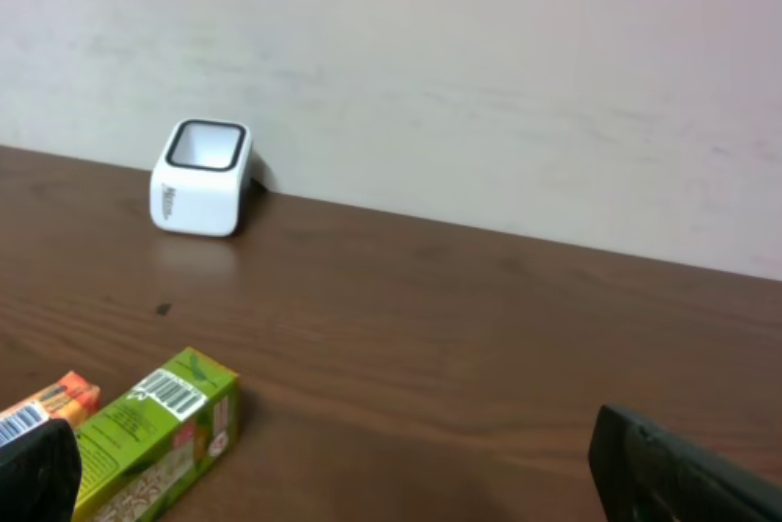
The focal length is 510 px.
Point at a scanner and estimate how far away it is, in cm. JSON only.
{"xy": [201, 179], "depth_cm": 47.5}
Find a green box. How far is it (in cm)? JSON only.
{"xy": [149, 449], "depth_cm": 21.7}
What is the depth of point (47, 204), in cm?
53.4
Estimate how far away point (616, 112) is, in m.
0.489
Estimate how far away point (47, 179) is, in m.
0.590
